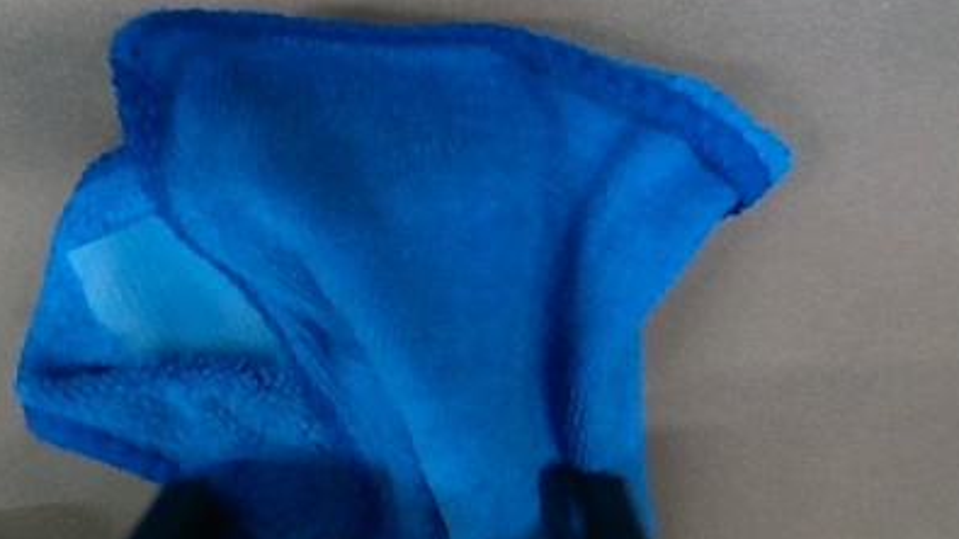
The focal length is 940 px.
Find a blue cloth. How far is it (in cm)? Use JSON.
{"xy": [358, 275], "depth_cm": 13.0}
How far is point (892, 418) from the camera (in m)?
0.159
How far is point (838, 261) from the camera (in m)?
0.153
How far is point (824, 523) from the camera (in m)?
0.165
